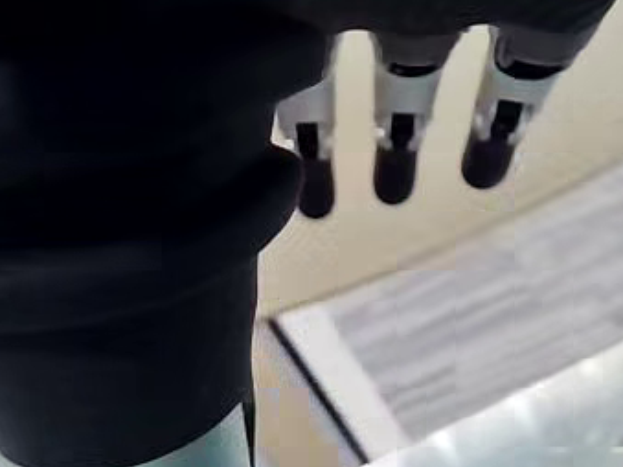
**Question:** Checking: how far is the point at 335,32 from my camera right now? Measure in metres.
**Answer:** around 0.069 m

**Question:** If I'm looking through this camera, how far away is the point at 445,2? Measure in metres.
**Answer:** around 0.071 m

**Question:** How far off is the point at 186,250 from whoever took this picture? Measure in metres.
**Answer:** around 0.055 m

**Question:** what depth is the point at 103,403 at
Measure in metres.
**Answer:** around 0.061 m

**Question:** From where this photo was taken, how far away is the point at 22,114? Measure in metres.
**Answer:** around 0.046 m

